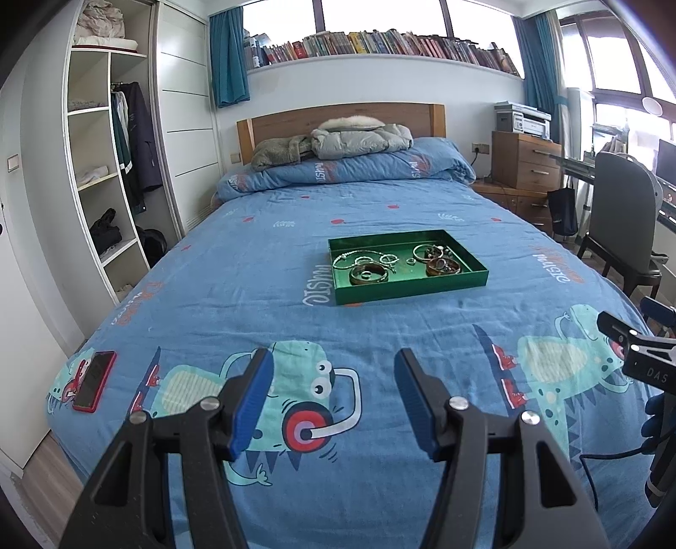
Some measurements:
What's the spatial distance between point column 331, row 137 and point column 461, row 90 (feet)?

4.1

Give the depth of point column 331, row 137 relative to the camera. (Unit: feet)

4.3

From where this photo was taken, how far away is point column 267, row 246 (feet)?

2.3

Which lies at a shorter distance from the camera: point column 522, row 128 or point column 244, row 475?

point column 244, row 475

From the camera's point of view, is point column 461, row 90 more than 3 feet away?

yes

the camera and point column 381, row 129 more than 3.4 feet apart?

yes

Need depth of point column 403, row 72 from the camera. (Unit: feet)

4.7

